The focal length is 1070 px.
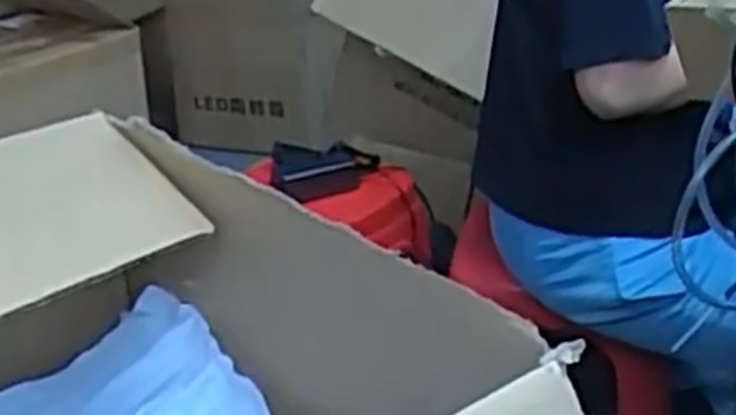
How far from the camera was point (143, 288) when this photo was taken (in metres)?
0.88

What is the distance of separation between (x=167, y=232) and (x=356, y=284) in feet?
0.47

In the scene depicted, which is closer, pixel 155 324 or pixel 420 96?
pixel 155 324

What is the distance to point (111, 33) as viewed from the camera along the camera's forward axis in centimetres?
278.6

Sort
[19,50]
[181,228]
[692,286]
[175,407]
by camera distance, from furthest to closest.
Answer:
[19,50], [692,286], [175,407], [181,228]

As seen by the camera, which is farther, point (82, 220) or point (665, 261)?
point (665, 261)

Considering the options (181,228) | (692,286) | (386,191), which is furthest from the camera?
(386,191)

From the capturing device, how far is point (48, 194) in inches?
29.96

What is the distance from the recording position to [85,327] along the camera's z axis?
868 millimetres

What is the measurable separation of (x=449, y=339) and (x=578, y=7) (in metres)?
0.82

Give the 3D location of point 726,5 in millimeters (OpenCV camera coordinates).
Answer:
(213, -120, 620)

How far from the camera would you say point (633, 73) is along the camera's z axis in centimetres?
110.1

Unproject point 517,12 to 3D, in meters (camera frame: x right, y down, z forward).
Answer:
(0.201, -0.261, 1.416)

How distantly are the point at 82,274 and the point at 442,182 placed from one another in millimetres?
1114

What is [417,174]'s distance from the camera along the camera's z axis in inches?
70.68

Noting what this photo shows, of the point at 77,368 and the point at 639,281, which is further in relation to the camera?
the point at 639,281

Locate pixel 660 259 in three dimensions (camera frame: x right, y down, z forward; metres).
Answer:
(0.338, 0.060, 1.223)

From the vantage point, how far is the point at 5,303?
0.66m

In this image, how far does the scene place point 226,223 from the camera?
737mm

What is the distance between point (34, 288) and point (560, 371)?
1.120 ft

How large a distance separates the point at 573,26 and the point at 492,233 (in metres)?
0.30

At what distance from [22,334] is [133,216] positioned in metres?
0.17

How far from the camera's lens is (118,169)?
0.79 m
